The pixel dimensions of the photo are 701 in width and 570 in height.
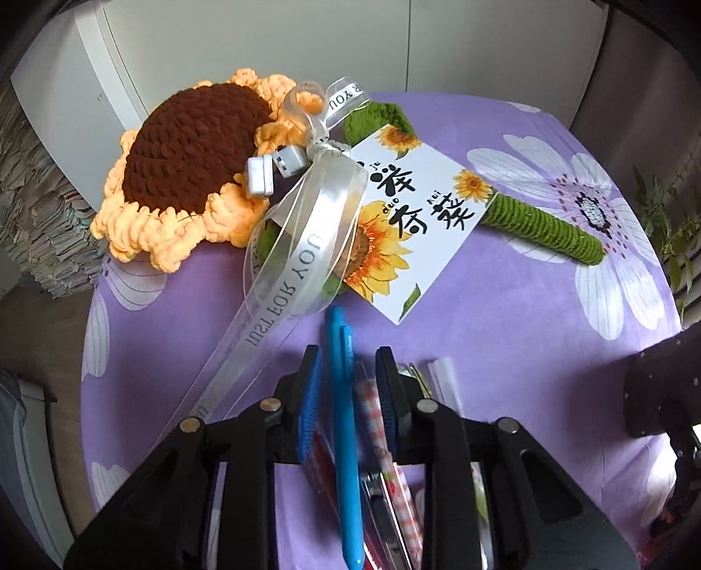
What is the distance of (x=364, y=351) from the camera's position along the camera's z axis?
0.135 meters

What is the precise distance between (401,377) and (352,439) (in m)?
0.038

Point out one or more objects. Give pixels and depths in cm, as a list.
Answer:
- pink checked pen [373,408]: 11.6 cm
- crocheted sunflower [184,171]: 13.1 cm
- blue pen [344,421]: 10.8 cm

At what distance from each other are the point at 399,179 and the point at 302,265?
0.265 feet

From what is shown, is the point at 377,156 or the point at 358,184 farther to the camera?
the point at 377,156

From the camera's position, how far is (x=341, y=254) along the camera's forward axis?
117 millimetres

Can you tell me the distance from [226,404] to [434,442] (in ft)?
0.364

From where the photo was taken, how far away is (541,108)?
0.448 metres

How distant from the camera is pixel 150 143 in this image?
4.85 inches

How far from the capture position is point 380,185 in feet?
0.474

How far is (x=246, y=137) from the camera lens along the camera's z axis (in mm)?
147

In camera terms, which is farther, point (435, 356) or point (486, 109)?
point (486, 109)

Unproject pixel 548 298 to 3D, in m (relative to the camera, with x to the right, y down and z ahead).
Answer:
(0.129, 0.008, 0.142)

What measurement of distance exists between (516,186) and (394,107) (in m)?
0.124

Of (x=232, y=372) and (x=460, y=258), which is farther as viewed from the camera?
(x=460, y=258)

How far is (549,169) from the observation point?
0.198 meters

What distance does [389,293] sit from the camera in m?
0.123

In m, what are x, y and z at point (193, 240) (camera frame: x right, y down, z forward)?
(-0.092, -0.027, 0.136)
